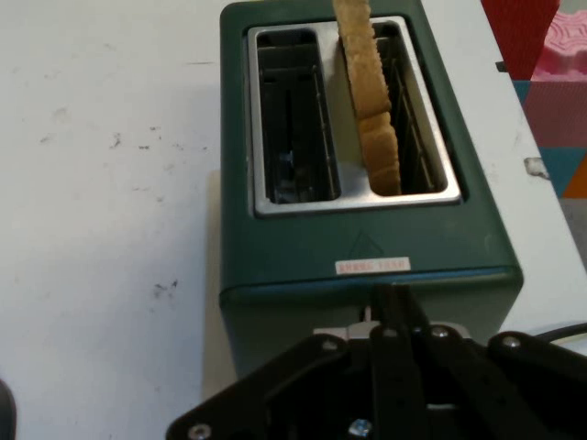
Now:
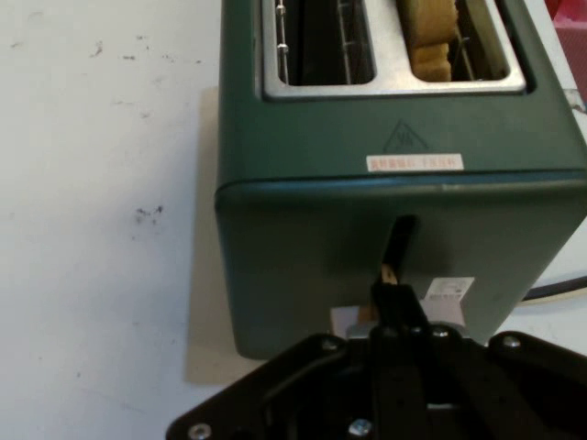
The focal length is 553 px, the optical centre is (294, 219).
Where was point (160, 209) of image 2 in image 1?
[175, 283]
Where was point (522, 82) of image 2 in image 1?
[458, 193]
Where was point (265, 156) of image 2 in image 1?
[257, 264]
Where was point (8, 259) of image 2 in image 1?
[45, 336]
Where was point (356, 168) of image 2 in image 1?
[327, 271]
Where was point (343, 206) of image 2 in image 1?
[319, 302]
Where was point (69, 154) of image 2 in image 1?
[94, 238]
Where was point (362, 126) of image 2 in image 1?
[332, 236]
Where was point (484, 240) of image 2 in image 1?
[436, 320]
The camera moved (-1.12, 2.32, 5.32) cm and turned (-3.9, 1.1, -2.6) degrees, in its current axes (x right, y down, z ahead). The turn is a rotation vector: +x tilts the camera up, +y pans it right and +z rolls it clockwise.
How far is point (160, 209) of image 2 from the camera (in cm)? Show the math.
Match in image 1: (175, 283)
Lens distortion: small
Without the rotation = (175, 283) rotated by (3.9, -1.1, 2.6) degrees = (163, 240)
Disparity in y = 240 − 209 = 31 px
Pixels from centre = 240 − 219 = 21 px
Depth = (focal length × move down − pixels from centre × move ahead) / disparity = (553 × 2.32 − 21 × 5.32) / 31 = (1282.96 − 111.72) / 31 = 1171.24 / 31 = 37.8 cm
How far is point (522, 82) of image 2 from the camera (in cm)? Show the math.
Match in image 1: (458, 193)
Lens distortion: small
Without the rotation = (458, 193) rotated by (3.9, -1.1, 2.6) degrees = (449, 163)
Disparity in y = 163 − 82 = 81 px
Pixels from centre = 163 − 219 = -56 px
Depth = (focal length × move down − pixels from centre × move ahead) / disparity = (553 × 2.32 − (-56) × 5.32) / 81 = (1282.96 − (-297.92)) / 81 = 1580.88 / 81 = 19.5 cm
